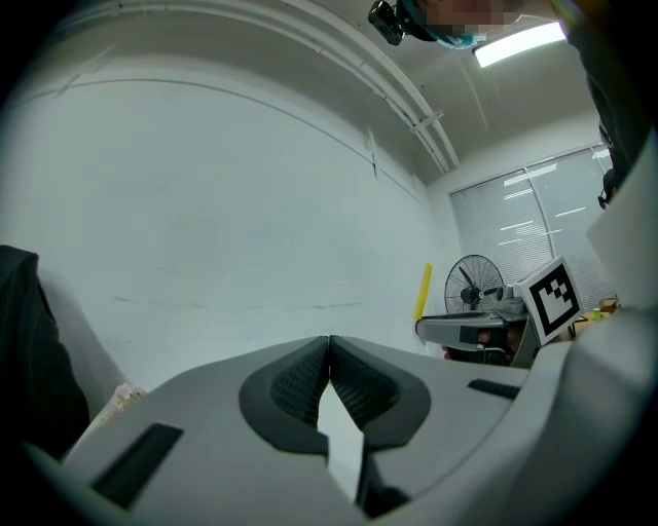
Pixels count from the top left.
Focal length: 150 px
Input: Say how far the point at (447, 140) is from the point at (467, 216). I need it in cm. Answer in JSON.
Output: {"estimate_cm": 100.4}
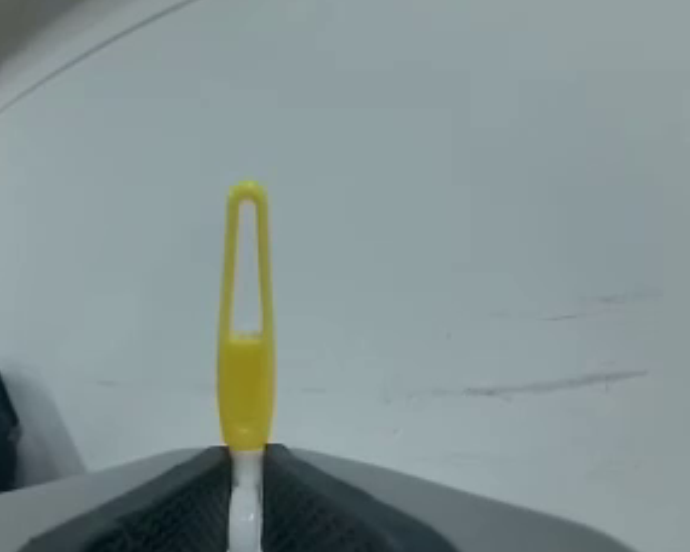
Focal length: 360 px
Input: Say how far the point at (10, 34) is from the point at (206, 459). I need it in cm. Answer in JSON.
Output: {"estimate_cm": 256.4}
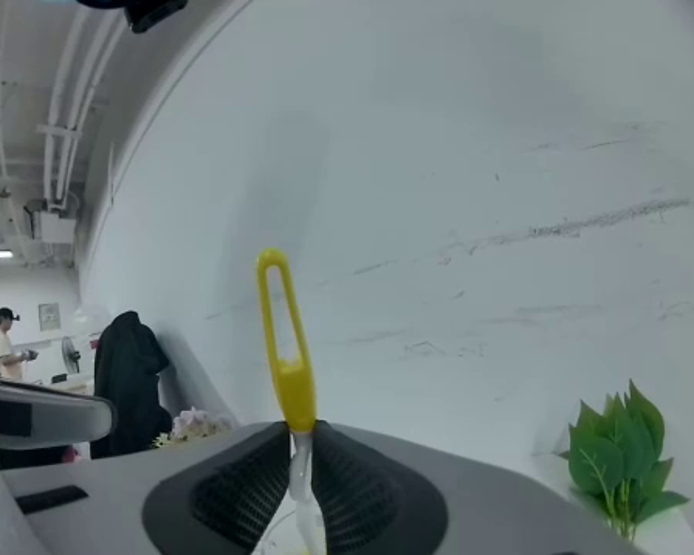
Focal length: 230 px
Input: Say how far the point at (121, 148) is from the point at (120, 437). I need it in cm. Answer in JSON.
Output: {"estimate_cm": 196.8}
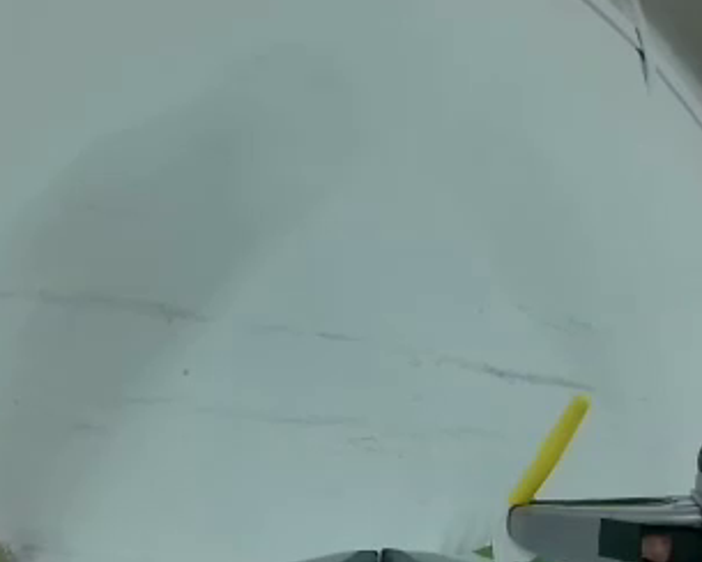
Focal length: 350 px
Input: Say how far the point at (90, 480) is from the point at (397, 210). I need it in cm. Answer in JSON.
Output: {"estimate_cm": 53.9}
